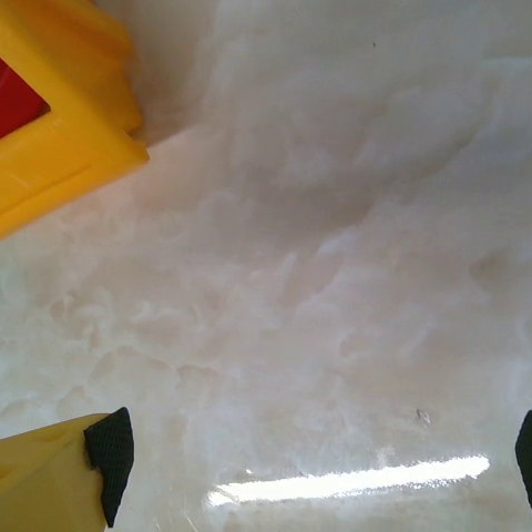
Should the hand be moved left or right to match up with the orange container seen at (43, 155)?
That's left.
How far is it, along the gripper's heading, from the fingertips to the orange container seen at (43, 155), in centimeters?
Approx. 7.7 centimeters.
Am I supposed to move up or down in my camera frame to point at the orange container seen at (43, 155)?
Looks like up.
